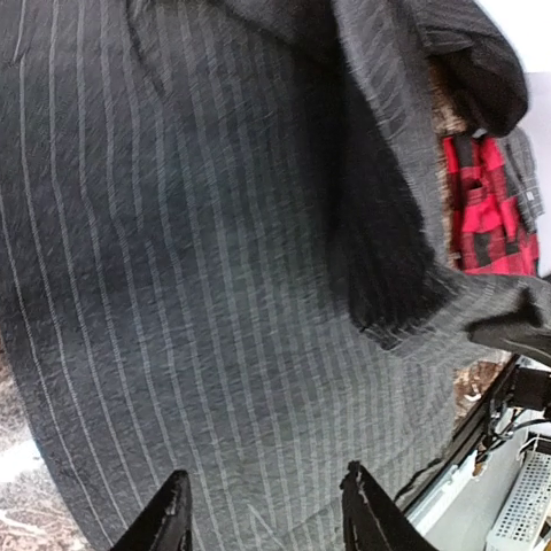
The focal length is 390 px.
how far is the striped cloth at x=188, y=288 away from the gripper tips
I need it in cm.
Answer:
10.4 centimeters
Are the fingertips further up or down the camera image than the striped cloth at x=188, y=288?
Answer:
down
